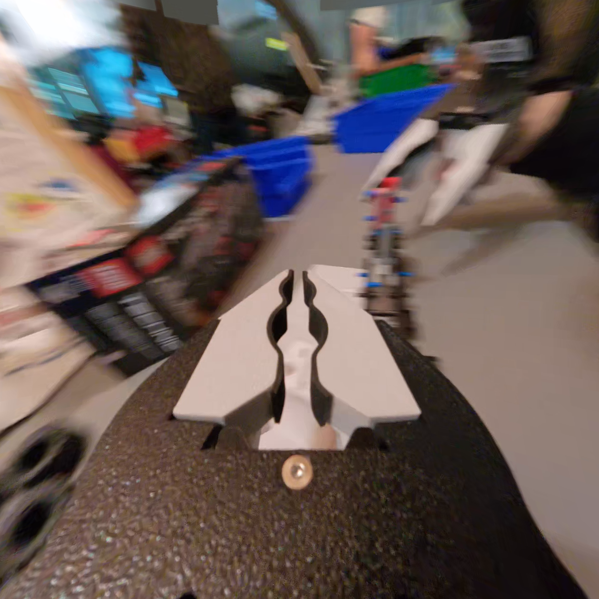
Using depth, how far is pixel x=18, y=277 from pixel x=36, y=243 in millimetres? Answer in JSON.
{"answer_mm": 46}
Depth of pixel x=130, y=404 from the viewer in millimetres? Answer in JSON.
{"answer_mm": 66}
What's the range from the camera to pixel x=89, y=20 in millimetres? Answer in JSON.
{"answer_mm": 4380}
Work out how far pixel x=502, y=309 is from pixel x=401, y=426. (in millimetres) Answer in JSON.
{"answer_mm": 253}
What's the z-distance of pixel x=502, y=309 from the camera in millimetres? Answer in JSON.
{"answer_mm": 246}
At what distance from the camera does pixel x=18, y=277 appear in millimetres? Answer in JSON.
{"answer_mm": 253}
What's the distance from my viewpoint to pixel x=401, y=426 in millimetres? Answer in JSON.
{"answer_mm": 62}
